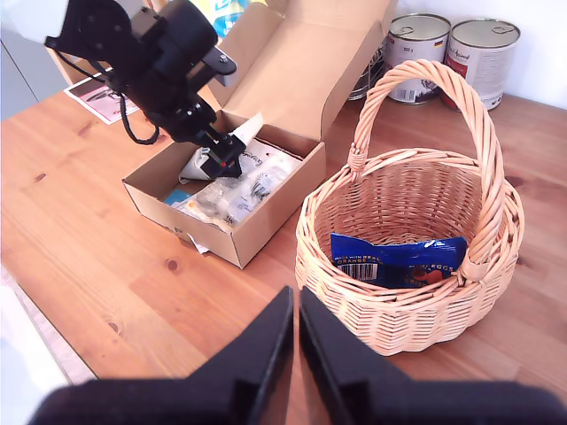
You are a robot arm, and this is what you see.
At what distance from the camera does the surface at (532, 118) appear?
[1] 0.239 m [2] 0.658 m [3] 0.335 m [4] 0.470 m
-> 2
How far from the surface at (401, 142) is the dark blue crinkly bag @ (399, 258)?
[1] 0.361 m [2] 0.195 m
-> 1
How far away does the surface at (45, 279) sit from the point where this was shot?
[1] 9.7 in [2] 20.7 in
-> 2
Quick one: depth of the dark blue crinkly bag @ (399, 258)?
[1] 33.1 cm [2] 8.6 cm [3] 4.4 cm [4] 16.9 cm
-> 1
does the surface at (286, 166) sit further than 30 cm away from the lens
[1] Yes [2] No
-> 1
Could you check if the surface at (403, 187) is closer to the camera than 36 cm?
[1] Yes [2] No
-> 2
